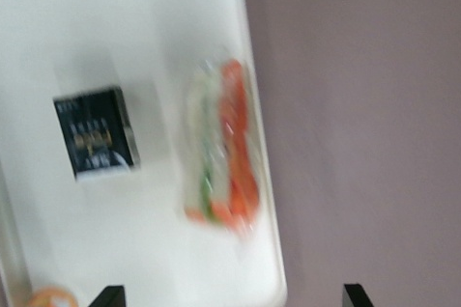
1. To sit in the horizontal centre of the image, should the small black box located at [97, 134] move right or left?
right
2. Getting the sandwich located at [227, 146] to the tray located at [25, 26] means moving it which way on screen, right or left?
left
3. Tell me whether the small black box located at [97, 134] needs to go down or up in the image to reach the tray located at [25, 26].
up
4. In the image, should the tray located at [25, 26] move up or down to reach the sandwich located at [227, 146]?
down
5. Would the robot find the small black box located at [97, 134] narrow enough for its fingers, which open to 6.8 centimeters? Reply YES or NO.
YES
